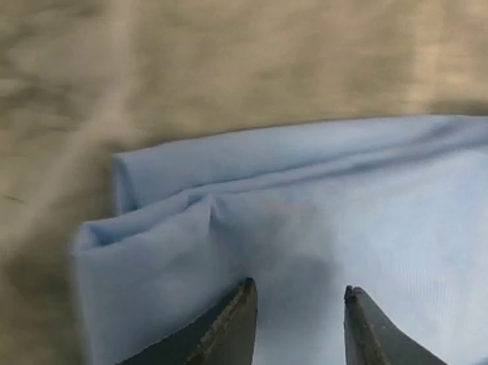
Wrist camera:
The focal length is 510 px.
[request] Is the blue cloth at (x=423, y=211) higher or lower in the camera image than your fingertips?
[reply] In the camera image, the blue cloth at (x=423, y=211) appears higher than the fingertips.
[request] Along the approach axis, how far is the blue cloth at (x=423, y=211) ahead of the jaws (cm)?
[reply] Something like 5.1 centimeters.
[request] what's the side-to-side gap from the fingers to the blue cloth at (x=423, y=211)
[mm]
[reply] 45 millimeters right, more or less.
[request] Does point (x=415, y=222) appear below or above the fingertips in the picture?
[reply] Point (x=415, y=222) appears above the fingertips in the picture.
